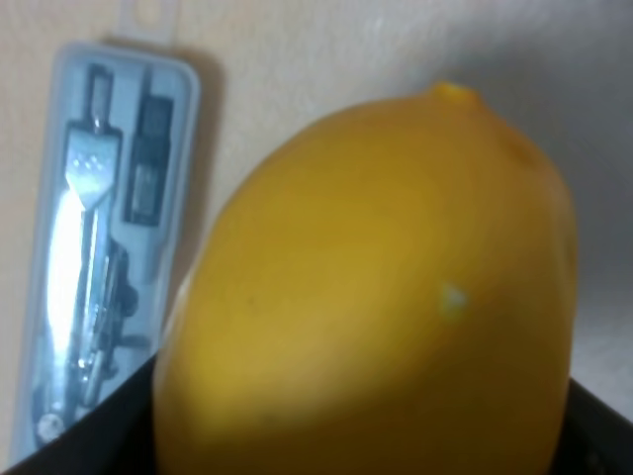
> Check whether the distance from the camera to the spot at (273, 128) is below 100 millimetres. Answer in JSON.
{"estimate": false}
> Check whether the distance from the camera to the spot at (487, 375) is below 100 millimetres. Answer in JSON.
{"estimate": true}
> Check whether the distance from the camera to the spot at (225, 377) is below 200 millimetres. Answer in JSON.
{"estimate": true}
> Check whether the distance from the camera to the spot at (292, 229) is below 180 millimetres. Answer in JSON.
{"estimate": true}
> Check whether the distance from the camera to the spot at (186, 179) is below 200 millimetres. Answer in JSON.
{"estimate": true}
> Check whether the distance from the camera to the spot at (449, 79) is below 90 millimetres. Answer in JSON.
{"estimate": false}
